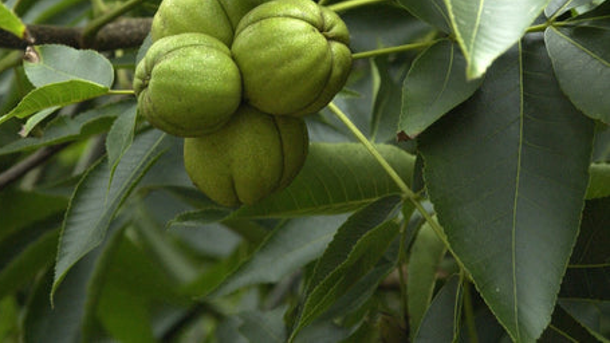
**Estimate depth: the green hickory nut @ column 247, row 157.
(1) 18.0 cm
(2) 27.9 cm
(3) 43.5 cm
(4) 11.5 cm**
(3) 43.5 cm

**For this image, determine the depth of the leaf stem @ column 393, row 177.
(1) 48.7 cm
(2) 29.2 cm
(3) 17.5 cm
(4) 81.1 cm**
(1) 48.7 cm

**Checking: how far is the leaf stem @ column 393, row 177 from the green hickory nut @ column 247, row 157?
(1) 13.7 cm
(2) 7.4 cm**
(2) 7.4 cm

